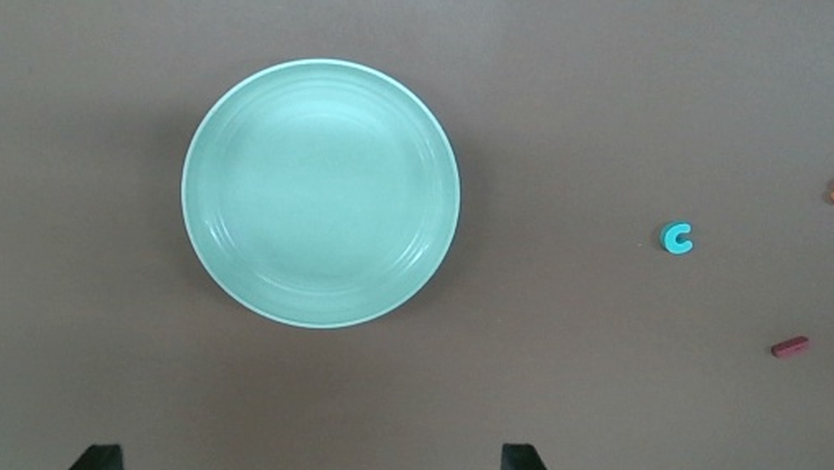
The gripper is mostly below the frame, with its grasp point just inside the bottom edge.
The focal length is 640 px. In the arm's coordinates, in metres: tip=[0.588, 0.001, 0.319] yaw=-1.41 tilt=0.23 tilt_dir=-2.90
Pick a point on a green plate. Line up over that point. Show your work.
Green plate: pixel (322, 177)
Going straight down, the gripper lands at: (330, 167)
Error right in the picture ≈ -0.006 m
Error up in the picture ≈ -0.007 m
Picture right, in the arm's axes = (cos(yaw), sin(yaw)) = (cos(-1.41), sin(-1.41)) = (0.160, -0.987)
Picture up, in the arm's axes = (-sin(yaw), cos(yaw)) = (0.987, 0.160)
Move = error right × picture right + error up × picture up = -0.006 × (0.160, -0.987) + (-0.007) × (0.987, 0.160) = (-0.008, 0.005) m
New position = tip + move = (0.588, 0.001) + (-0.008, 0.005) = (0.580, 0.006) m
Distance to move = √((-0.008)² + 0.005²) = 0.009 m
Lined up already (within 0.02 m)? 0.009 < 0.02, so yes
